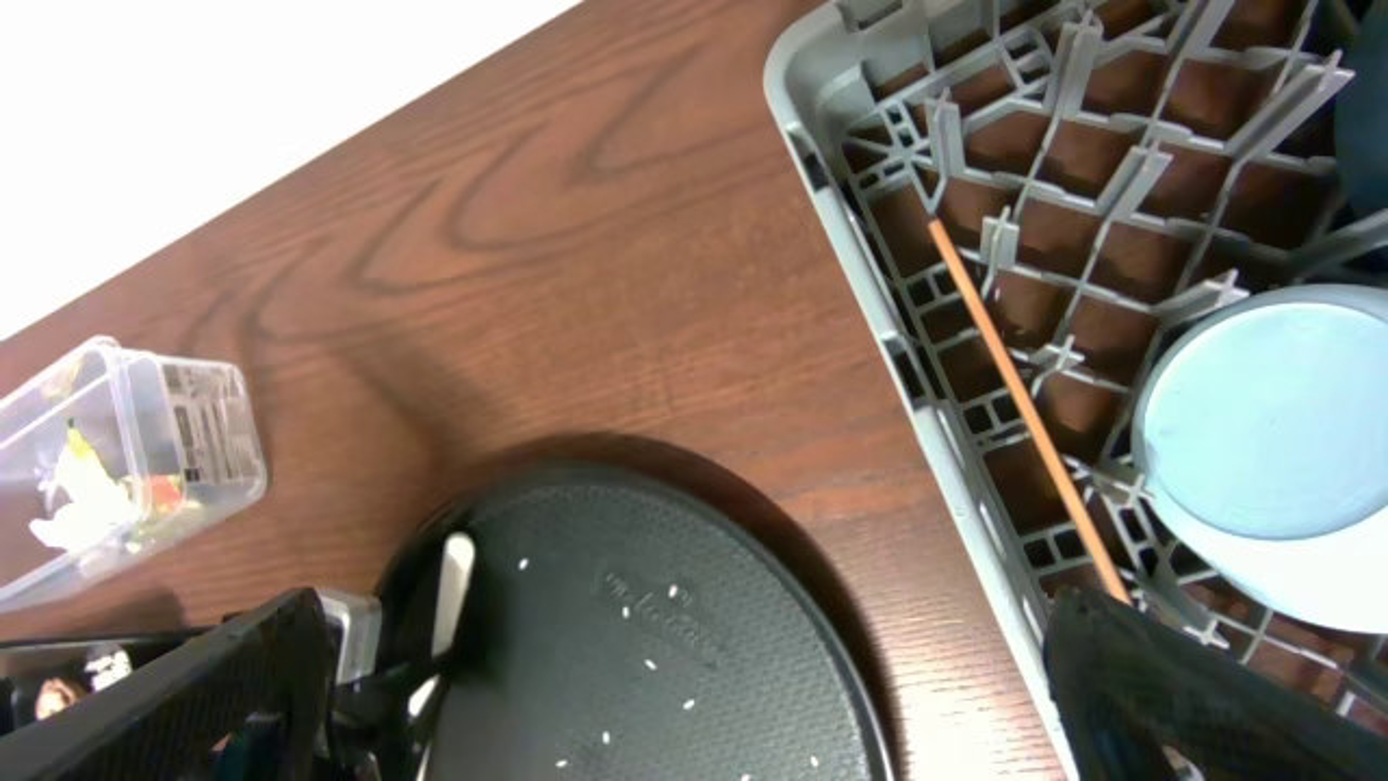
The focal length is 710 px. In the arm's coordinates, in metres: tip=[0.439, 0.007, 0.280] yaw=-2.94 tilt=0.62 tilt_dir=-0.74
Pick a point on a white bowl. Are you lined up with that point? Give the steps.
White bowl: at (1261, 421)
Spot straight below the gripper: (905, 487)
Gap right in the image ≈ 0.122 m
Gap up in the image ≈ 0.033 m
Image right, in the arm's axes = (cos(yaw), sin(yaw)) = (cos(-2.94), sin(-2.94)) = (-0.980, -0.200)
Image up, in the arm's axes = (-sin(yaw), cos(yaw)) = (0.200, -0.980)
Move = gap right × image right + gap up × image up = 0.122 × (-0.980, -0.200) + 0.033 × (0.200, -0.980) = (-0.113, -0.057) m
Goal = tip + move = (0.439, 0.007) + (-0.113, -0.057) = (0.326, -0.050) m
Length of the move = √((-0.113)² + (-0.057)²) = 0.127 m
Lined up (within 0.02 m)? 0.127 ≥ 0.02, so no
